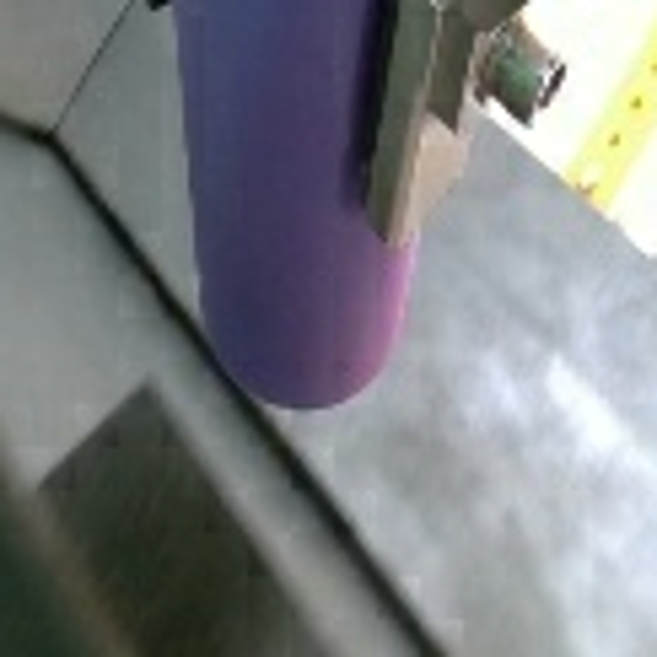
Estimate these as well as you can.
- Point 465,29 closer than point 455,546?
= yes
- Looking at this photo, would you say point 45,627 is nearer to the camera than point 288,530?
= yes
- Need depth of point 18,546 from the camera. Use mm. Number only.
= 132
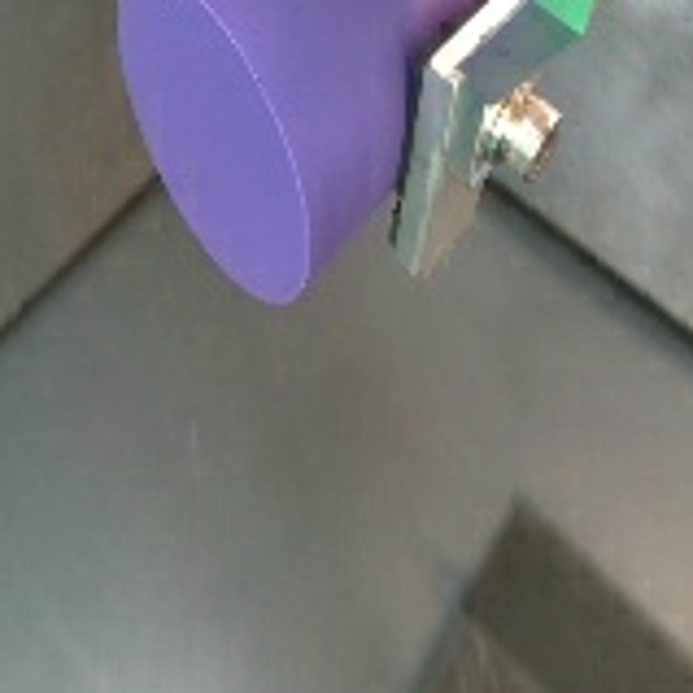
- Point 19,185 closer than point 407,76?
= no
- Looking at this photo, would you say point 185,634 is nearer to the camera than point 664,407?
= yes
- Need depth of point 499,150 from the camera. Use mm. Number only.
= 114
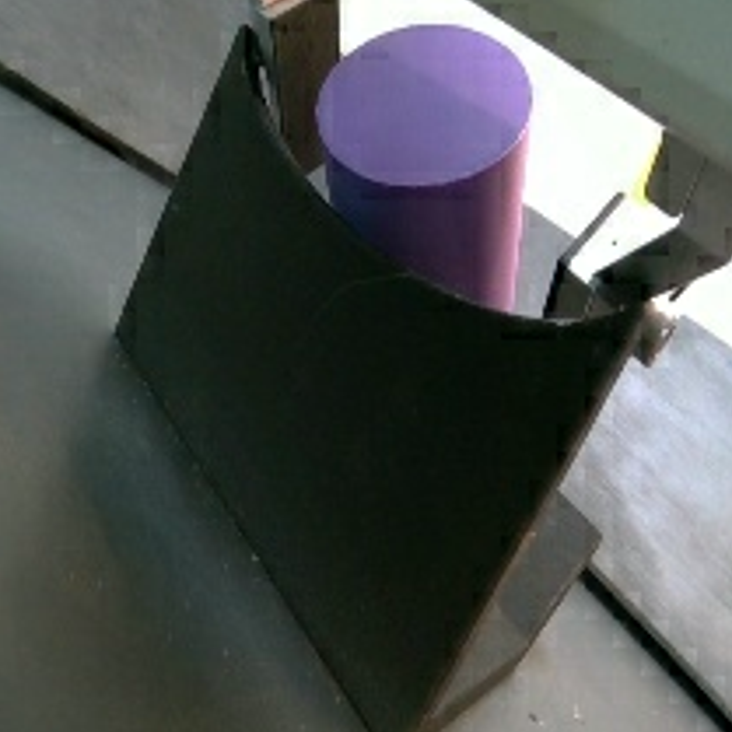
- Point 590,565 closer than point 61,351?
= no
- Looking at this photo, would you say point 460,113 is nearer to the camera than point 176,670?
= no
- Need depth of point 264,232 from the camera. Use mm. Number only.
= 134
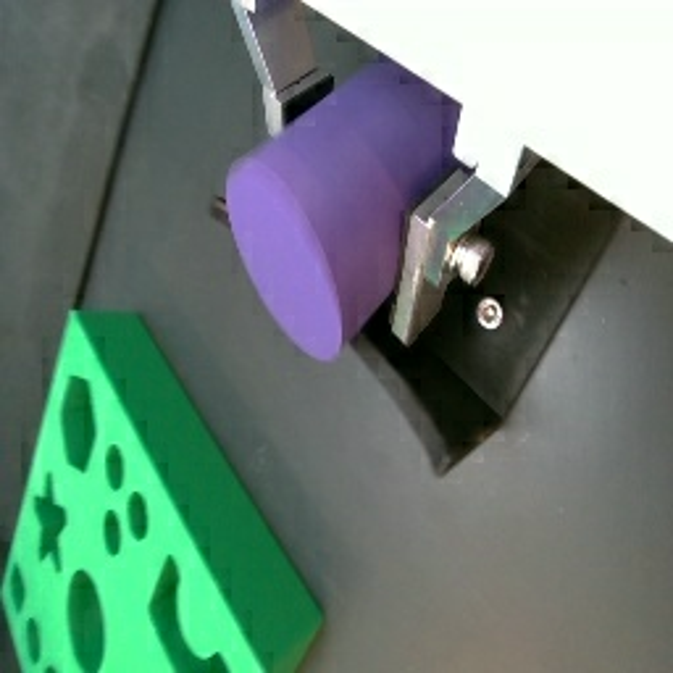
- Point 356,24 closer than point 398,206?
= yes
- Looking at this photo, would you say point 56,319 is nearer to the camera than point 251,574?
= no
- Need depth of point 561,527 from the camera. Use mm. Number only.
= 164
